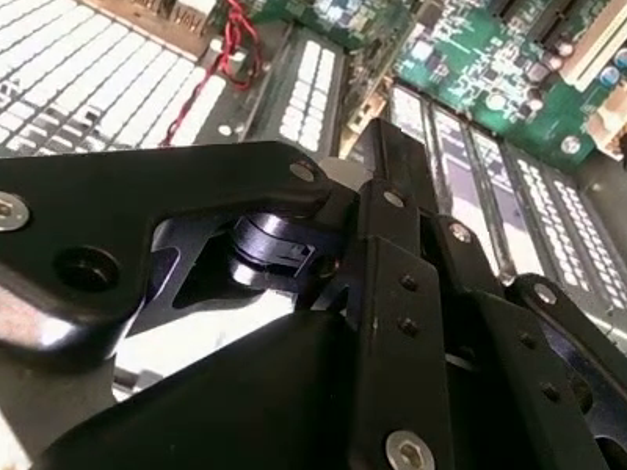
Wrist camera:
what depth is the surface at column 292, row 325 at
about 8.6 cm
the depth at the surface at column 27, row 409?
about 6.6 cm
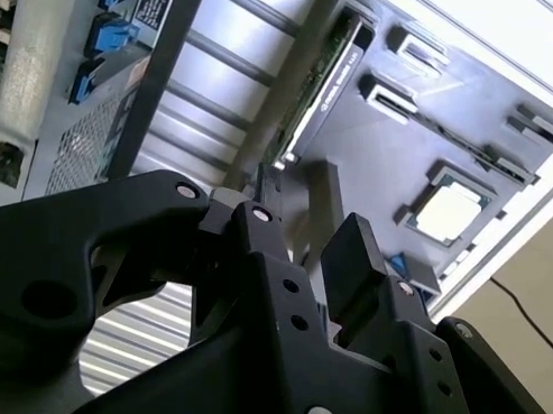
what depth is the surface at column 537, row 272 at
about 142.1 cm
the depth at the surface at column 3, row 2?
about 27.2 cm
